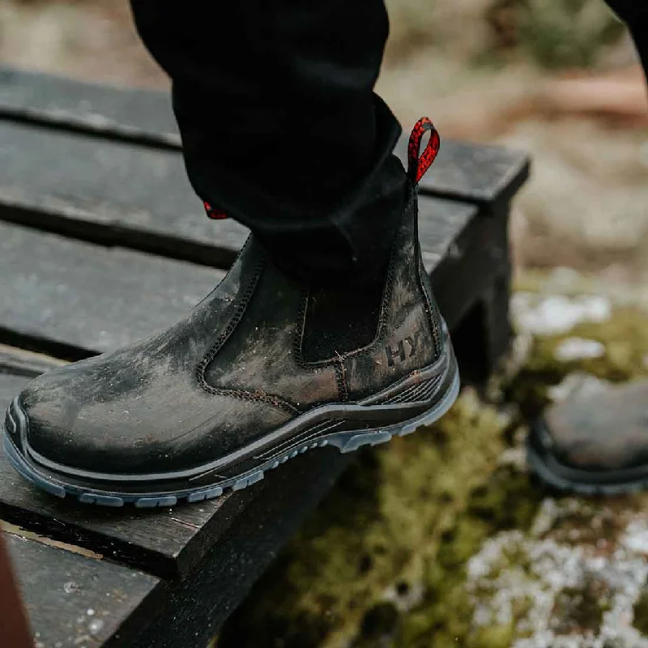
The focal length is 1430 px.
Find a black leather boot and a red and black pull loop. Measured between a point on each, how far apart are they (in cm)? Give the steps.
Black leather boot: at (244, 384), depth ≈ 92.5 cm
Red and black pull loop: at (415, 149), depth ≈ 93.1 cm
Difference across the image ≈ 18.9 cm
Depth difference = 93.1 − 92.5 = 0.6 cm
Straight-line distance = √(difference across the image² + depth difference²) = √(18.9² + 0.6²) = 18.9 cm
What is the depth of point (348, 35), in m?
0.824
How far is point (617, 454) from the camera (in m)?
1.186
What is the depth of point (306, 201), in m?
0.853
